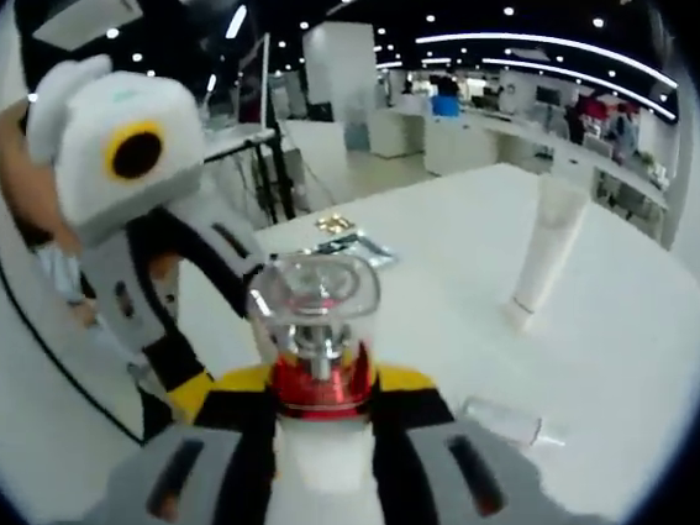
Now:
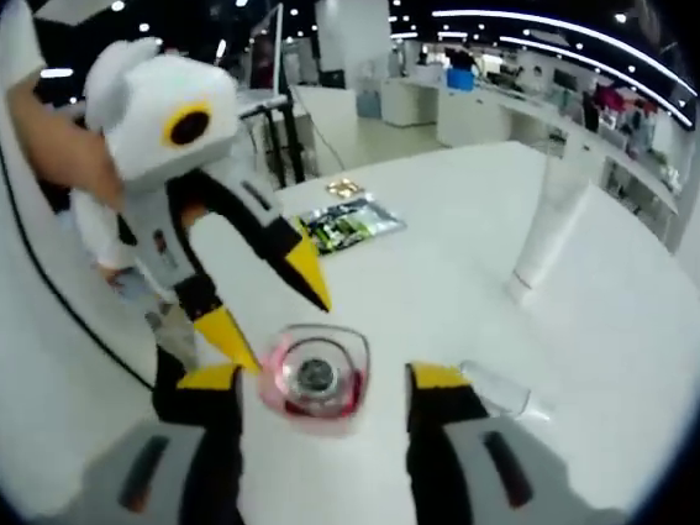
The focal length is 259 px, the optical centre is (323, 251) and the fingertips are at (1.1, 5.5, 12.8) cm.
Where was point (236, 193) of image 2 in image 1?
[206, 237]
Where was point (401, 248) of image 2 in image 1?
[396, 284]
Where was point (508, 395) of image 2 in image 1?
[517, 426]
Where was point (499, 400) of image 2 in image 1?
[507, 432]
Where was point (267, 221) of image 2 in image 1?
[243, 271]
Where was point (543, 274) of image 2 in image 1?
[545, 297]
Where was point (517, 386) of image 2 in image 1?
[527, 415]
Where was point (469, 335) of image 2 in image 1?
[473, 368]
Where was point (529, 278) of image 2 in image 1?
[529, 302]
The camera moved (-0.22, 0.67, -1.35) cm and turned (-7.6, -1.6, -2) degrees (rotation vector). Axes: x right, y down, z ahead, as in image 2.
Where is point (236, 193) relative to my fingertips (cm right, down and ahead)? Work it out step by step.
In image 1: (206, 237)
Lens distortion: too large to triangulate
Estimated depth: about 15.5 cm
Right of the camera: about -5.6 cm
Down from the camera: about -3.7 cm
Offset = (right, down, depth) - fingertips = (-5.6, -3.7, 15.5) - (1.1, 5.5, 12.8) = (-6.7, -9.2, 2.7) cm
Between the fingers? no
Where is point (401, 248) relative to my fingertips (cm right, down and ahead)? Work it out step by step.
In image 1: (396, 284)
Lens distortion: small
Corrected for the turn = (396, 284) rotated by (7.6, 1.6, 2) degrees = (403, 252)
Parallax in y = 252 - 248 = 4 px, too small to triangulate
Estimated depth: about 36.2 cm
Right of the camera: about 11.2 cm
Down from the camera: about -0.4 cm
Offset = (right, down, depth) - fingertips = (11.2, -0.4, 36.2) - (1.1, 5.5, 12.8) = (10.1, -5.9, 23.4) cm
Between the fingers? no
